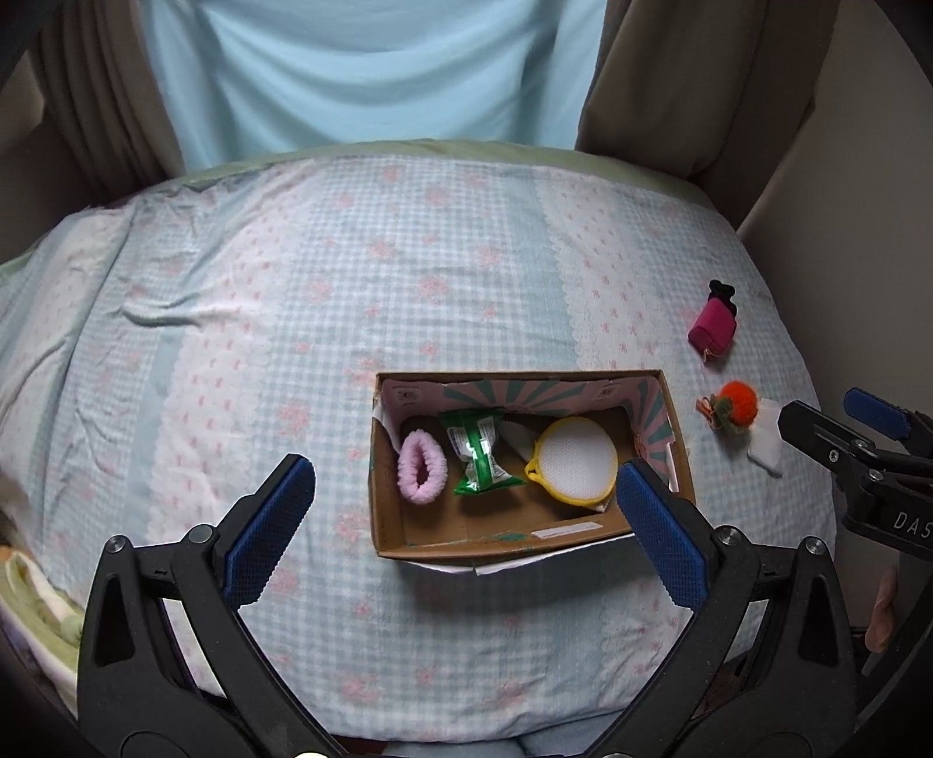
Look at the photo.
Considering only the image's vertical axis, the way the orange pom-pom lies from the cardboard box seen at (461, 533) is up.
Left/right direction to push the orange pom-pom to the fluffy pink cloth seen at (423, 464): left.
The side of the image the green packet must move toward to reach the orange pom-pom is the right.
